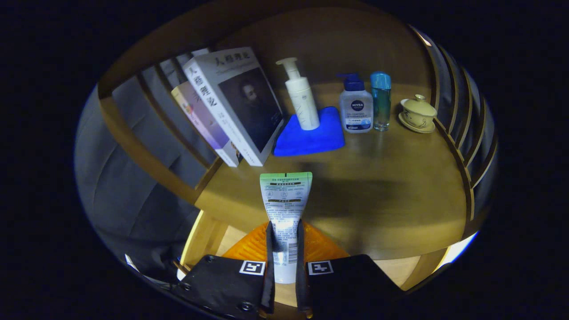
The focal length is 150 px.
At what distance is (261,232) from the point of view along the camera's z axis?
0.113 m

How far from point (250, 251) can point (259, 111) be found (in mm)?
261

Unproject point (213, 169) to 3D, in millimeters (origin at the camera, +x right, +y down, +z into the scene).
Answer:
(-181, 10, 318)

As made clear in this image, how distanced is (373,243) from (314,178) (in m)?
0.146

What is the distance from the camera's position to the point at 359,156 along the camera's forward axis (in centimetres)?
22.7

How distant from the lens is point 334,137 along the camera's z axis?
0.811ft

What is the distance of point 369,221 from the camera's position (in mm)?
152

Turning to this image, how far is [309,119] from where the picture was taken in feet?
0.900

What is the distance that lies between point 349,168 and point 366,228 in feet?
0.366

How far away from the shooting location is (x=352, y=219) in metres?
0.163

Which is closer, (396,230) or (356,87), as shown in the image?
(396,230)

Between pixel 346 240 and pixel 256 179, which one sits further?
pixel 256 179

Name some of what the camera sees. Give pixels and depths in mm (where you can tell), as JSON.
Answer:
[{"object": "wooden countertop", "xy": [391, 195], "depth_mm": 162}, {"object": "white pump bottle", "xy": [302, 98], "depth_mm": 241}, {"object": "open drawer", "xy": [202, 240], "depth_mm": 251}, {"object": "clear blue bottle", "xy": [382, 102]}, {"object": "countertop stand leaning books", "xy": [236, 104], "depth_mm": 206}, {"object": "saucer", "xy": [421, 130]}]

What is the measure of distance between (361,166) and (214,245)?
1.254 feet

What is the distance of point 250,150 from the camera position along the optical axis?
0.255 meters

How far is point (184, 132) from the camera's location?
0.245 metres

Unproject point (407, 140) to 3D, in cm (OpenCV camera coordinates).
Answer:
(23.3, -5.8, 21.0)

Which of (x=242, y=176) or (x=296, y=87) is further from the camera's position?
(x=242, y=176)
